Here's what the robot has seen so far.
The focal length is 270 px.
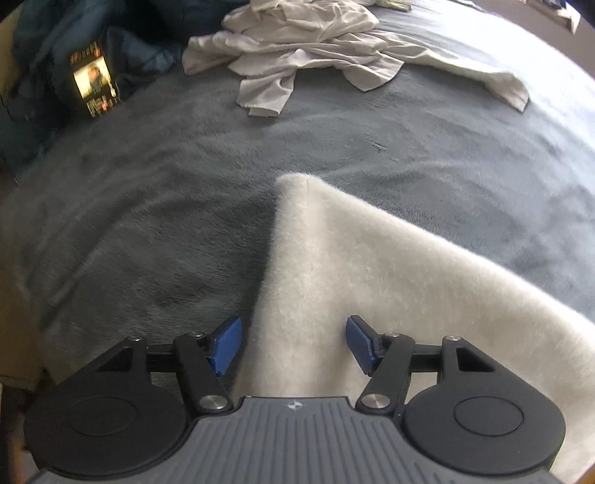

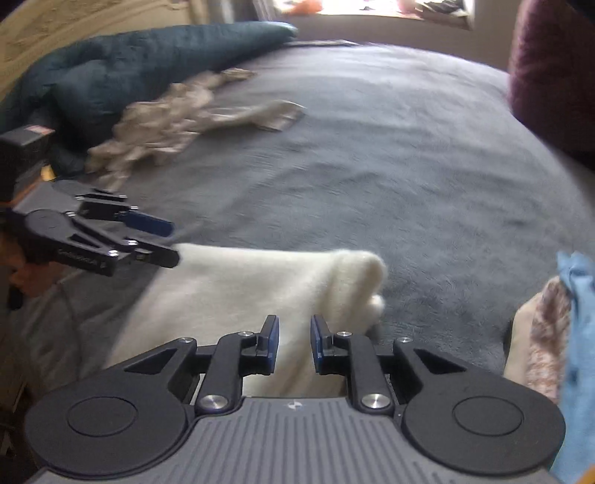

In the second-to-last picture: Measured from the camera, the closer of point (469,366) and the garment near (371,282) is point (469,366).
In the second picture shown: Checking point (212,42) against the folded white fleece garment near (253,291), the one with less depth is the folded white fleece garment near (253,291).
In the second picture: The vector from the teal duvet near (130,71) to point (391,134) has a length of 877 millimeters.
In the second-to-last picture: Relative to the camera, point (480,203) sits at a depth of 230 millimeters.
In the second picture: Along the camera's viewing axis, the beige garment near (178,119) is 632 millimeters out.
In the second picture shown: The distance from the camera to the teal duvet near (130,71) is 657 millimeters.
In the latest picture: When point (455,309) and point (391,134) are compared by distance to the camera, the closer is point (455,309).
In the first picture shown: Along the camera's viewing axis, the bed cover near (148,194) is 261 millimeters out.
